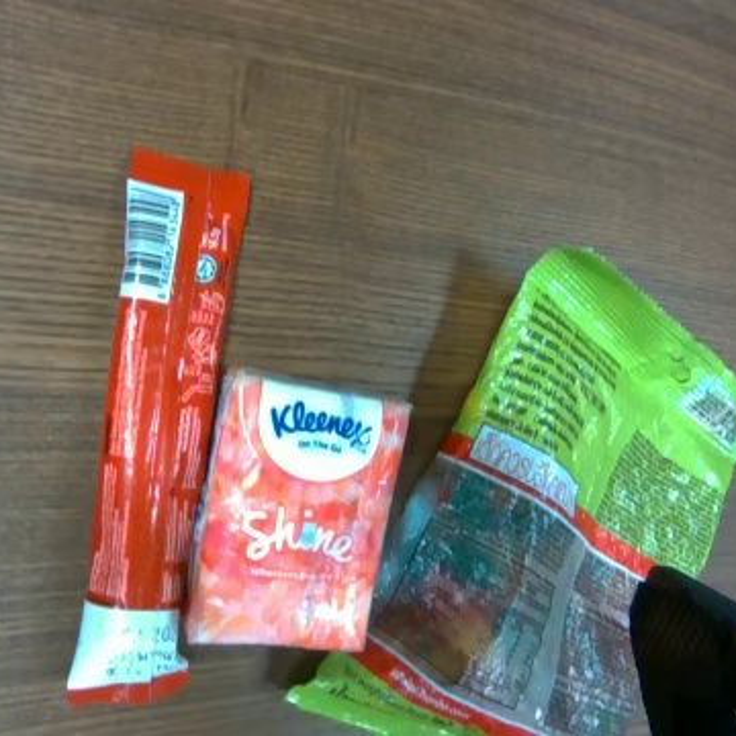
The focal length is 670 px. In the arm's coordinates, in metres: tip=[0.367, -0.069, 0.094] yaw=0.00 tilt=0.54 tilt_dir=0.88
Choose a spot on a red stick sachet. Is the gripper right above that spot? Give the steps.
Red stick sachet: at (158, 409)
Going straight down, the gripper lands at: (181, 474)
Offset right in the image ≈ -0.006 m
Offset up in the image ≈ 0.018 m
Image right, in the arm's axes = (cos(yaw), sin(yaw)) = (cos(0.00), sin(0.00)) = (1.000, 0.000)
Image up, in the arm's axes = (-sin(yaw), cos(yaw)) = (0.000, 1.000)
Move = offset right * image right + offset up * image up = -0.006 * (1.000, 0.000) + 0.018 * (0.000, 1.000) = (-0.006, 0.018) m
New position = tip + move = (0.367, -0.069) + (-0.006, 0.018) = (0.361, -0.051) m
Length of the move = sqrt((-0.006)^2 + 0.018^2) = 0.019 m
Lined up (within 0.02 m)? 0.019 < 0.02, so yes
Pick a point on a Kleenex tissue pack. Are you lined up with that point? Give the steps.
Kleenex tissue pack: at (303, 510)
Going straight down, the gripper lands at: (181, 474)
Offset right in the image ≈ 0.031 m
Offset up in the image ≈ -0.009 m
Image right, in the arm's axes = (cos(yaw), sin(yaw)) = (cos(0.00), sin(0.00)) = (1.000, 0.000)
Image up, in the arm's axes = (-sin(yaw), cos(yaw)) = (0.000, 1.000)
Move = offset right * image right + offset up * image up = 0.031 * (1.000, 0.000) + (-0.009) * (0.000, 1.000) = (0.031, -0.009) m
New position = tip + move = (0.367, -0.069) + (0.031, -0.009) = (0.398, -0.078) m
Length of the move = sqrt(0.031^2 + (-0.009)^2) = 0.032 m
Lined up (within 0.02 m)? 0.032 >= 0.02, so no
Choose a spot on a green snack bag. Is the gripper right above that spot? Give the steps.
Green snack bag: at (573, 510)
Going straight down, the gripper lands at: (181, 474)
Offset right in the image ≈ 0.131 m
Offset up in the image ≈ -0.019 m
Image right, in the arm's axes = (cos(yaw), sin(yaw)) = (cos(0.00), sin(0.00)) = (1.000, 0.000)
Image up, in the arm's axes = (-sin(yaw), cos(yaw)) = (0.000, 1.000)
Move = offset right * image right + offset up * image up = 0.131 * (1.000, 0.000) + (-0.019) * (0.000, 1.000) = (0.131, -0.019) m
New position = tip + move = (0.367, -0.069) + (0.131, -0.019) = (0.498, -0.088) m
Length of the move = sqrt(0.131^2 + (-0.019)^2) = 0.132 m
Lined up (within 0.02 m)? 0.132 >= 0.02, so no
